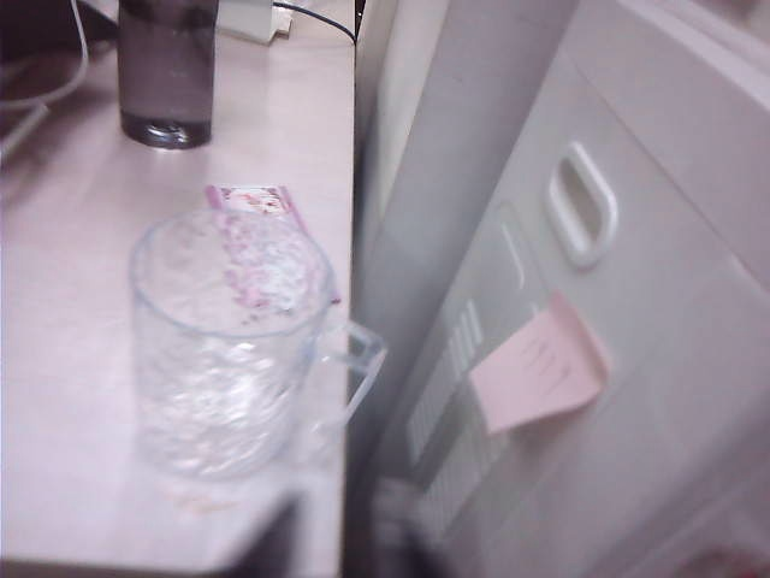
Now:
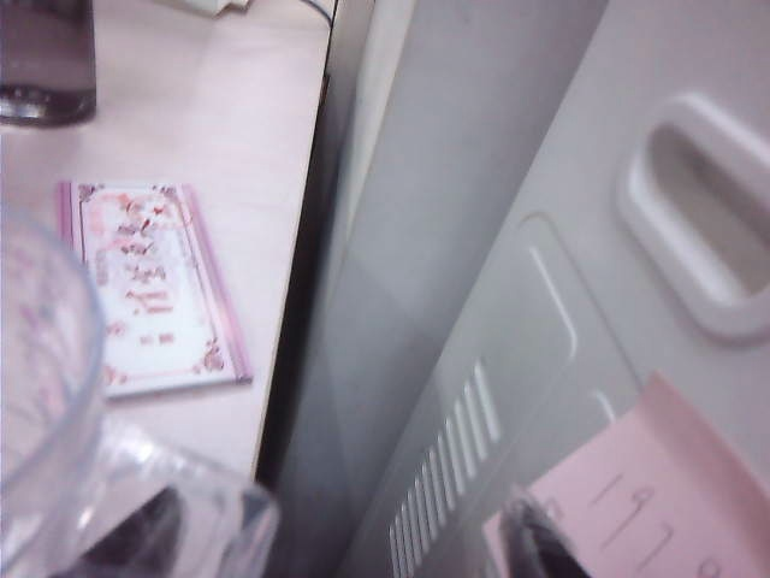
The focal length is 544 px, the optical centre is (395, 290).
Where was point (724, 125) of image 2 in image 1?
[587, 165]
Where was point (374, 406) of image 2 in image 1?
[399, 339]
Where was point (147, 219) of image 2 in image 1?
[265, 210]
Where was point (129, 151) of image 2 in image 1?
[239, 162]
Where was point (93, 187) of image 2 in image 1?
[229, 189]
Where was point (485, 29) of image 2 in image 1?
[474, 85]
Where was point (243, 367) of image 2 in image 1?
[334, 295]
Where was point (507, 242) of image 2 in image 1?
[489, 221]
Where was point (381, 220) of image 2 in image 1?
[406, 206]
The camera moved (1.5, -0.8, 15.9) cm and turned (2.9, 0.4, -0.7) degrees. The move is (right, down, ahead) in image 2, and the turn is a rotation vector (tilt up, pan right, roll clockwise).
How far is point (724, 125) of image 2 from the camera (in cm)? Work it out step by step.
In image 1: (587, 165)
Lens distortion: small
Corrected for the turn = (587, 165) rotated by (-2.9, -0.4, 0.7) degrees = (582, 196)
Disparity in x = 582 − 724 = -142 px
Pixels from centre = 582 − 395 = 187 px
Depth = (focal length × move right − pixels from centre × move ahead) / disparity = (544 × 1.5 − 187 × 15.9) / (-142) = (816 − 2973.3) / (-142) = -2157.3 / (-142) = 15.2 cm
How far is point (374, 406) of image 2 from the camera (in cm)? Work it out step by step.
In image 1: (399, 339)
Lens distortion: small
Corrected for the turn = (399, 339) rotated by (-2.9, -0.4, 0.7) degrees = (394, 367)
Disparity in y = 367 − 406 = -39 px
Pixels from centre = 367 − 290 = 77 px
Depth = (focal length × move down − pixels from centre × move ahead) / disparity = (544 × (-0.8) − 77 × 15.9) / (-39) = (-435.2 − 1224.3) / (-39) = -1659.5 / (-39) = 42.6 cm
